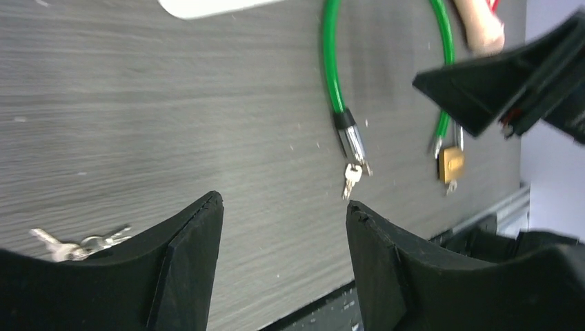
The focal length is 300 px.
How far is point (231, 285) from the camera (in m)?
0.273
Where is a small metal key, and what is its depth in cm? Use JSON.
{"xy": [354, 169], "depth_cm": 35.2}
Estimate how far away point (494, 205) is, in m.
0.606
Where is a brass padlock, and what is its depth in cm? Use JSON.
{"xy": [452, 156], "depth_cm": 46.2}
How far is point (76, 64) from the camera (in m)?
0.194
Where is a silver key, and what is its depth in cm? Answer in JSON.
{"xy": [65, 252], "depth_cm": 19.9}
